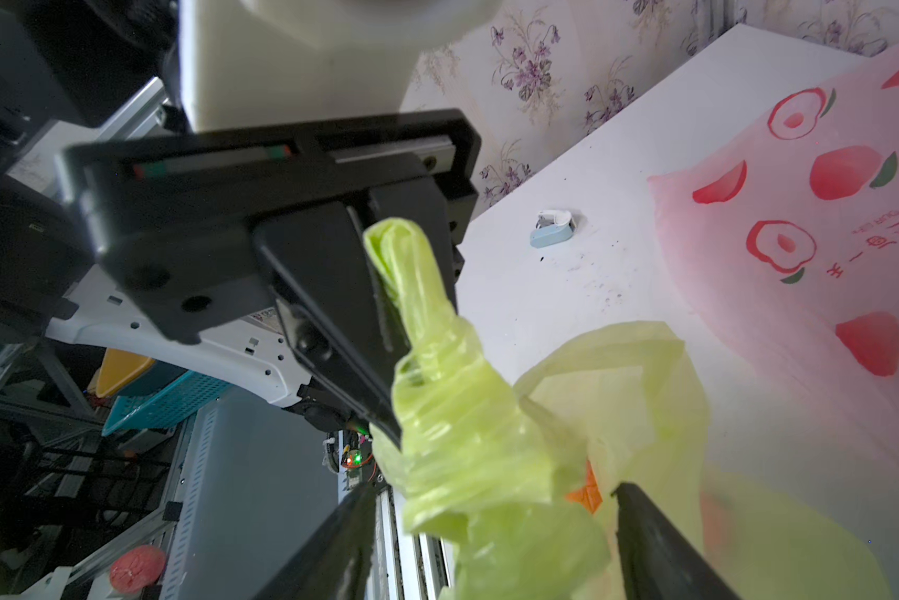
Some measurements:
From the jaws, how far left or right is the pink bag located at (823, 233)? 13.2 inches right
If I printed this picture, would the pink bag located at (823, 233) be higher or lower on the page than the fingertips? higher
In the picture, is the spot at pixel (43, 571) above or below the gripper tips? below
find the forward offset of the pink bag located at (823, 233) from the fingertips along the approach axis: 11.3 inches
